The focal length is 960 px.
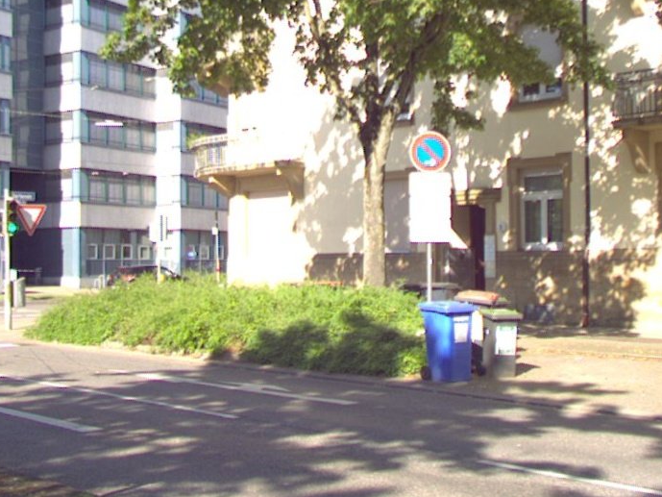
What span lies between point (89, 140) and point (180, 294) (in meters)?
46.2

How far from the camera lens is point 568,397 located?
11780mm

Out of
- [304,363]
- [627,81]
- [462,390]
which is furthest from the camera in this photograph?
[627,81]

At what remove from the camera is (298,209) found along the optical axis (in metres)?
27.9

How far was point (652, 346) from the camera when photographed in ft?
57.2

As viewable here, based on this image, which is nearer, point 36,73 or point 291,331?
point 291,331

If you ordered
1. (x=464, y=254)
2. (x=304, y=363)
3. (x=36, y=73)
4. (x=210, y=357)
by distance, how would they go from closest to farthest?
(x=304, y=363), (x=210, y=357), (x=464, y=254), (x=36, y=73)

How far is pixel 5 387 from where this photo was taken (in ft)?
40.4

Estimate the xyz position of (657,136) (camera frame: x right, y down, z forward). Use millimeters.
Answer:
(6802, -2270, 20550)

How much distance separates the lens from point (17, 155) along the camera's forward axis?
61.2 m

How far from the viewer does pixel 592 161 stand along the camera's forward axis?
70.6 ft

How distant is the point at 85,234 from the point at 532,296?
44.7m

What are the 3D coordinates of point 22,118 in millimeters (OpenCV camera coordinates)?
(-20136, -8250, 61305)

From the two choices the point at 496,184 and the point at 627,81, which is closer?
the point at 627,81

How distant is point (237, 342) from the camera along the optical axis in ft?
52.3

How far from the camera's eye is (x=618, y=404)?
1139 cm

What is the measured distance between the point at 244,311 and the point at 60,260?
48.7 meters

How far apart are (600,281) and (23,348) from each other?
12359mm

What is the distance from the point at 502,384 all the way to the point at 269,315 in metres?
5.22

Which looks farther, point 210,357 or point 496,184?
point 496,184

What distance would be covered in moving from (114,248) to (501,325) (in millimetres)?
53680

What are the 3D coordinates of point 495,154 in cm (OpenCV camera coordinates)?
(392, -222, 2336)

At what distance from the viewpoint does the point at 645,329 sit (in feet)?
67.8
